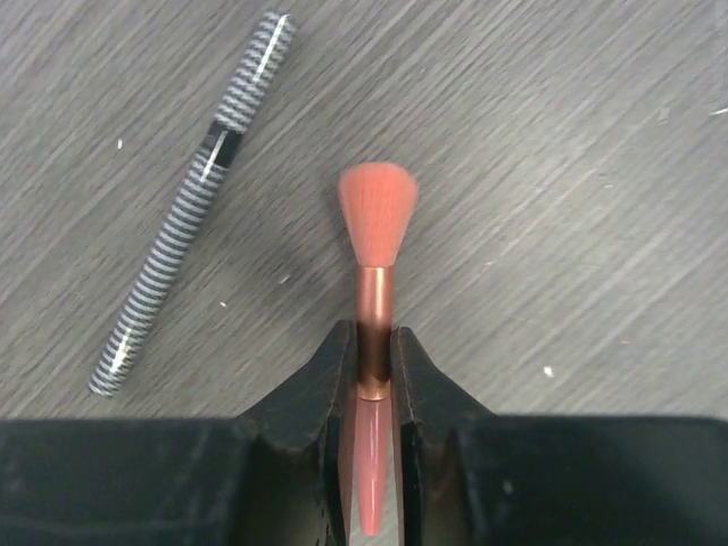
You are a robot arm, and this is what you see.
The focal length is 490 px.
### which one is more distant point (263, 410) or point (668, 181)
point (668, 181)

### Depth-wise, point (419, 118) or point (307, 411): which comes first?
point (307, 411)

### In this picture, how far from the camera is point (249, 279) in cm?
~15.7cm

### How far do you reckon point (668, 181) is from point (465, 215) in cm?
~6.3cm

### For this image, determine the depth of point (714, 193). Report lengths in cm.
~14.6cm

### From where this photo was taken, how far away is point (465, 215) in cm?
~15.1cm

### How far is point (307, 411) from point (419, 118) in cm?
~9.8cm

